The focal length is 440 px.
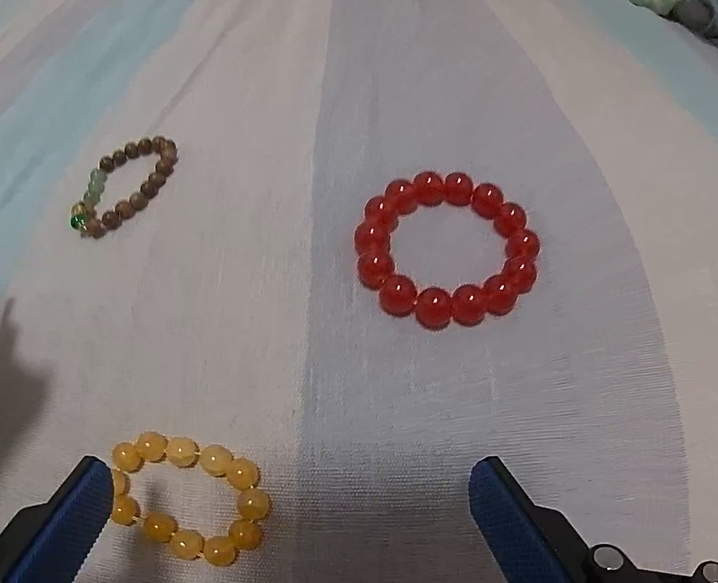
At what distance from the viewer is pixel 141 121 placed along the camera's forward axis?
0.760ft

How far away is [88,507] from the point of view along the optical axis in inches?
3.23

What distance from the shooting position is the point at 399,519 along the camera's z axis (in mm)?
121

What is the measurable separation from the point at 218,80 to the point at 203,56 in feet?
0.17

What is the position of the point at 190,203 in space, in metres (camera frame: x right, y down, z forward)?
(-0.075, -0.042, 0.188)

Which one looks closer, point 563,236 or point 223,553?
point 223,553

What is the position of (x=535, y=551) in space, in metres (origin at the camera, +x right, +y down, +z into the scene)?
(0.038, 0.051, 0.074)

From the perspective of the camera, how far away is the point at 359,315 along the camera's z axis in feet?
0.52

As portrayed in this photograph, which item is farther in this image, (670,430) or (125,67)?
(125,67)

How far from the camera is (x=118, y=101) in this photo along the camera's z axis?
25.1 cm

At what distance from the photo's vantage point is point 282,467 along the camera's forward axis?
0.422 ft

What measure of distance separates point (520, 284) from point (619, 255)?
2.33 inches

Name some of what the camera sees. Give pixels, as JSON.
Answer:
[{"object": "yellow bracelet", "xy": [187, 496]}, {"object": "brown bracelet", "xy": [126, 187]}]

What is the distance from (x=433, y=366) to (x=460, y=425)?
22 millimetres

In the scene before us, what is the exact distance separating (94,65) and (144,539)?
0.37 metres

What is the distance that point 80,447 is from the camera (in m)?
0.13

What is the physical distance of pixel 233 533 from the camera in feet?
0.38

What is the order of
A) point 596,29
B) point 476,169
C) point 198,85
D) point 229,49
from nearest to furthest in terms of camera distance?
point 476,169, point 198,85, point 229,49, point 596,29
